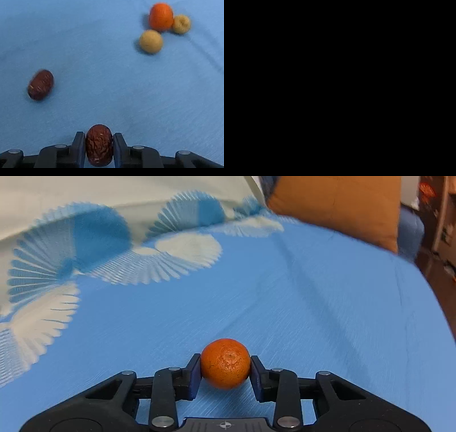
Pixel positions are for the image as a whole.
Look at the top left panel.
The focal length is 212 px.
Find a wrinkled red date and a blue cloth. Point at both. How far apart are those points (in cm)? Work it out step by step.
Wrinkled red date: pixel (99, 145), depth: about 13.9 cm
Blue cloth: pixel (192, 109), depth: about 19.3 cm
Difference in the image plane: about 9.3 cm
Depth difference = 19.3 - 13.9 = 5.4 cm
Distance = sqrt(difference in the image plane^2 + depth difference^2) = sqrt(9.3^2 + 5.4^2) = 10.8 cm
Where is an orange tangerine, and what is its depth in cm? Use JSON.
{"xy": [160, 16], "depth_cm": 24.2}
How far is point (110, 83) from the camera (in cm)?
21.0
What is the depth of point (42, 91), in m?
0.192
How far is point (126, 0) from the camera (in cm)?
28.7
